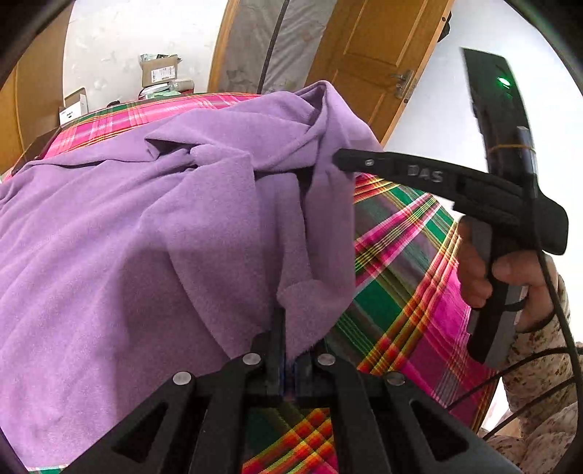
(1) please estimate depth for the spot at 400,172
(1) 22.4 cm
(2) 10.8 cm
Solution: 2
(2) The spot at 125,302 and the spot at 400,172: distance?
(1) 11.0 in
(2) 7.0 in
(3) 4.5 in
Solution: 2
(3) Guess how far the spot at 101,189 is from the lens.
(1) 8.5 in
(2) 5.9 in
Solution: 2
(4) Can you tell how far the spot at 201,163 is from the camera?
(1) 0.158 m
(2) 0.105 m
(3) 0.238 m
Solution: 1
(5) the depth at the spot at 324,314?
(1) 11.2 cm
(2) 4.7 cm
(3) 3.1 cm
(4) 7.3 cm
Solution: 1
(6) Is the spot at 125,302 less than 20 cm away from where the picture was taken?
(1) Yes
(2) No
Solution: 1
